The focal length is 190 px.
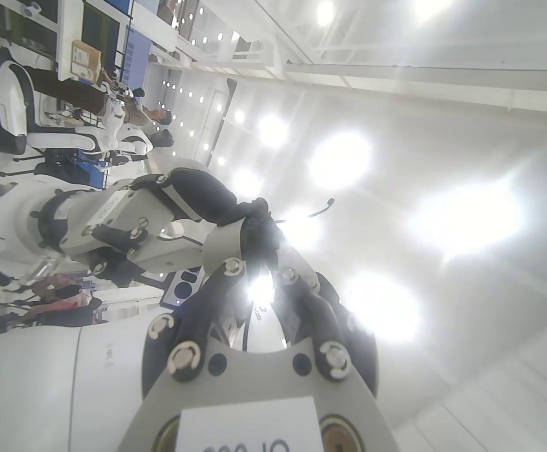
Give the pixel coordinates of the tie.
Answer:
(331,201)

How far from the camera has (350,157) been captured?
4.05 m

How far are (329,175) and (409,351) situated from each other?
3.71m

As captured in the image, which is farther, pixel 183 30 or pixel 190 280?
pixel 183 30

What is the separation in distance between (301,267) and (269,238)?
0.03 meters

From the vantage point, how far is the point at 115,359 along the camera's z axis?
0.31 m

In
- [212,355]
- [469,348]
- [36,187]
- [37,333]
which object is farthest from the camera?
[469,348]

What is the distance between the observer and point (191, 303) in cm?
7.7

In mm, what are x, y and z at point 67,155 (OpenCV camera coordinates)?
(-2580, -878, 2323)

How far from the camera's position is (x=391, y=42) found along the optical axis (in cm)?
332.3

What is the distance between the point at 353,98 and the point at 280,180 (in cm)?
218.9

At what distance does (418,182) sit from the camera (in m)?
3.49

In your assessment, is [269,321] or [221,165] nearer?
[269,321]

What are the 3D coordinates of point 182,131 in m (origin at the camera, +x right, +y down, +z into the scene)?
(-3.117, -3.201, 6.481)

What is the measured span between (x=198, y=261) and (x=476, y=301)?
15.347 ft

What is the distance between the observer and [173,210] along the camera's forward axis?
0.16m

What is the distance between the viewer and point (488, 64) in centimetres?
264.6

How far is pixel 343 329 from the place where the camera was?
0.07 metres
